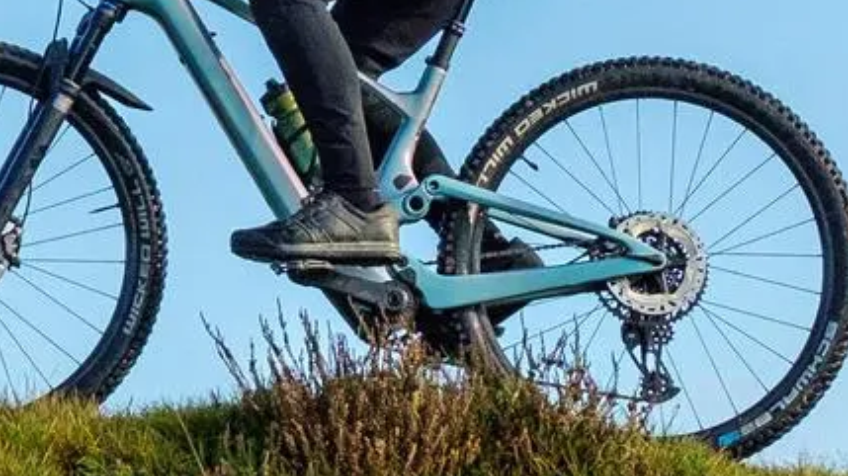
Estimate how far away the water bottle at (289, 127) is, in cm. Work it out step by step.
Endpoints: (269, 80), (313, 186)
Physical span ≈ 42.6 cm
Span in pixels = √((313 − 269)² + (186 − 80)²) = 115 px
Focal length ≈ 3000 px
Distance from the camera = focal length × physical span ÷ span in pixels = 3000 × 42.6 ÷ 115 = 1111.3 cm
